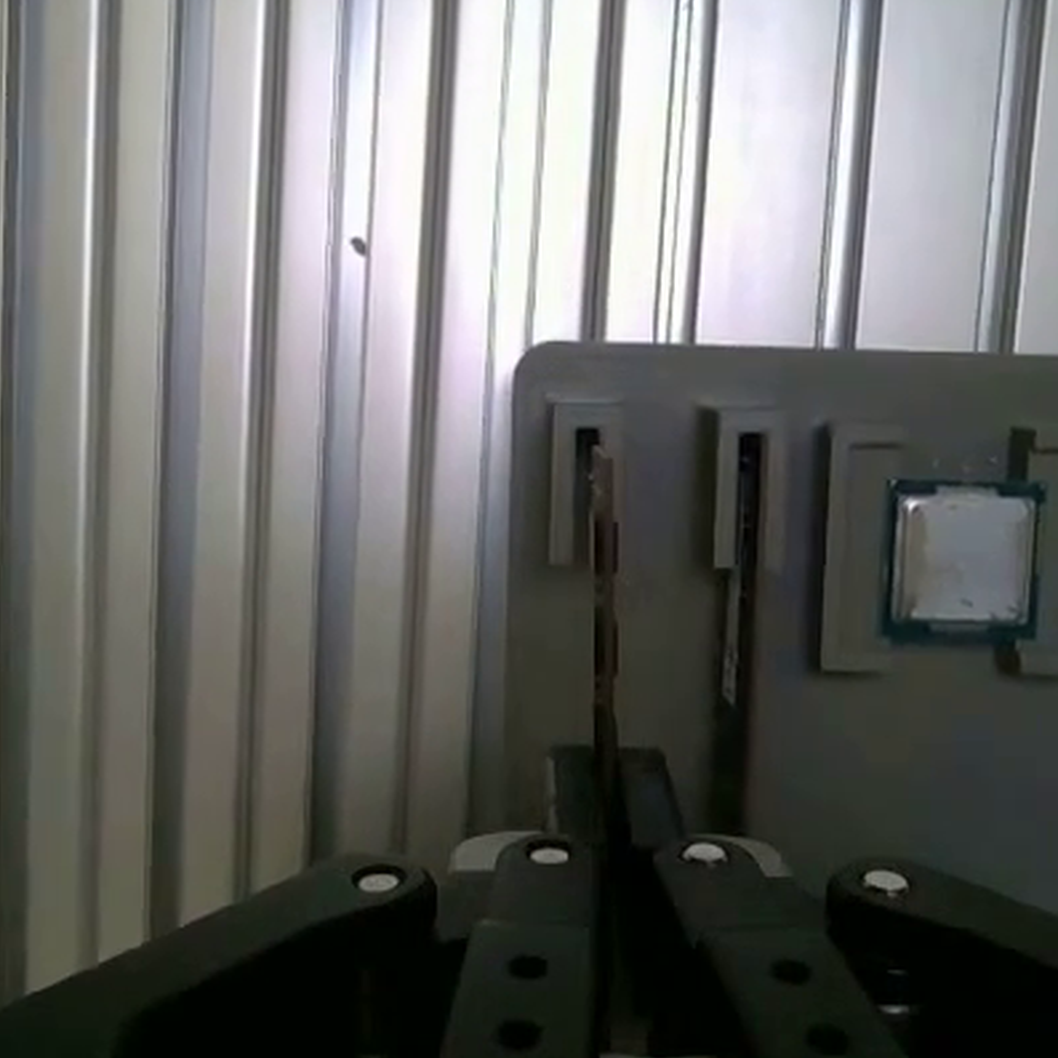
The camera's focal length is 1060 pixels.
If the photo were mistakenly rotated 180 degrees and then flipped left-to-right, which side of centre would the small square silver chip at 966,555 be on, right or left?
=> Right
Swinging the camera right or left would put the small square silver chip at 966,555 closer to the centre of view. Which is it?
=> Right
To tow the grey holder tray at 955,771 toward the nearer side edge of the picture, do you pull it left?
=> No
